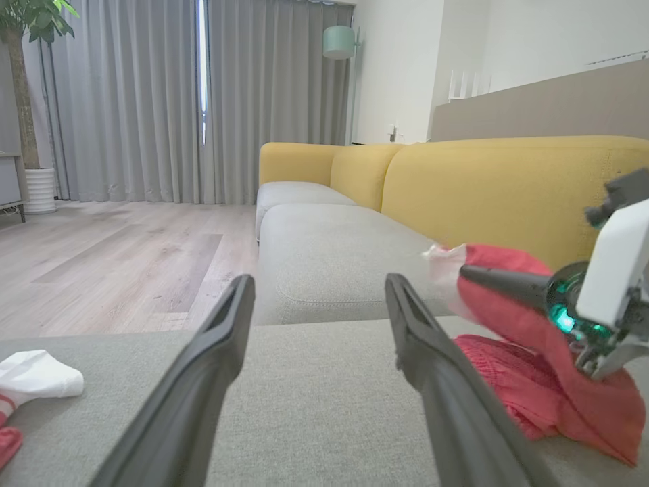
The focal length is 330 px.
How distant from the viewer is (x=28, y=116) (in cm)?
248.4

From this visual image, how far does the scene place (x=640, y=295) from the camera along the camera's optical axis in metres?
0.172

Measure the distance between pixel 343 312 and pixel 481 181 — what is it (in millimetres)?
614

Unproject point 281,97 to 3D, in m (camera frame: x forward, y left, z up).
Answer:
(3.452, 0.442, 1.499)

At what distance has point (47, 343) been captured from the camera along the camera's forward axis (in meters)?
0.373

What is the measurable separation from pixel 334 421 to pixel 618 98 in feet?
3.719

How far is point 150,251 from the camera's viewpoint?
1850mm

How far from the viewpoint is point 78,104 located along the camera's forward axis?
3090 millimetres

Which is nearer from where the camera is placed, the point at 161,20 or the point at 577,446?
the point at 577,446

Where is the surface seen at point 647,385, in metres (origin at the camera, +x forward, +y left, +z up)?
(0.342, -0.352, -0.154)

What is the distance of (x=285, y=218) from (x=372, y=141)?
1.809 metres

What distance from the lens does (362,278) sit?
2.244 feet

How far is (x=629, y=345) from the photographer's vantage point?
17.5 centimetres

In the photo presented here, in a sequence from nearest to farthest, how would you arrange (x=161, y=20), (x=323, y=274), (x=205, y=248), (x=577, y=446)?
(x=577, y=446) < (x=323, y=274) < (x=205, y=248) < (x=161, y=20)

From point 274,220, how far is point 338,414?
1.049 meters

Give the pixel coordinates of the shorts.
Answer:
[562, 379]

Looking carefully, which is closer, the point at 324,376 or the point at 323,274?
the point at 324,376

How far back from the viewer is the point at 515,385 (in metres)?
0.264
